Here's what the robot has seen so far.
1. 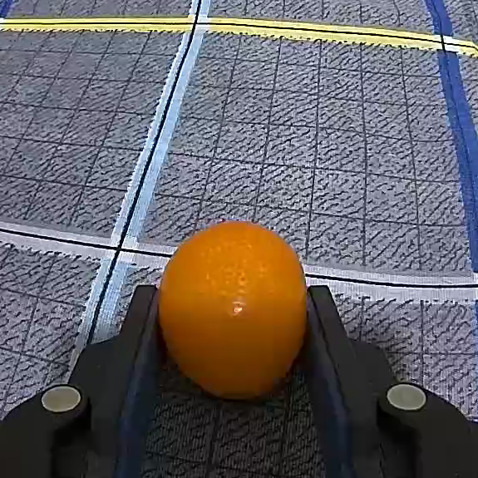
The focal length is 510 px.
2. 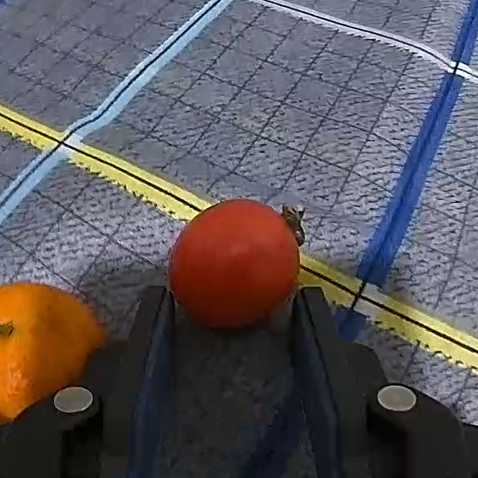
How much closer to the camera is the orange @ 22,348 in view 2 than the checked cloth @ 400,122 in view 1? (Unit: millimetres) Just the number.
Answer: 76
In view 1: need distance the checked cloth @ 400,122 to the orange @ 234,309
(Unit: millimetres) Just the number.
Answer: 104
